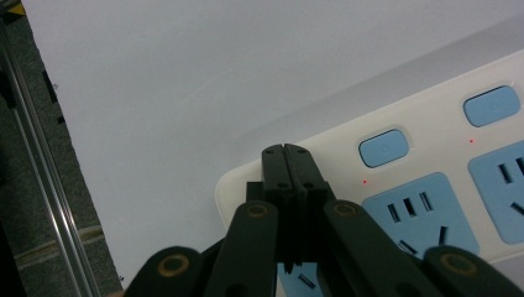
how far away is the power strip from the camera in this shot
~10.4cm.
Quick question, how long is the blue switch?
~1.9cm.
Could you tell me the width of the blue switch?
~1.1cm.
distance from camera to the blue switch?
~10.7cm.
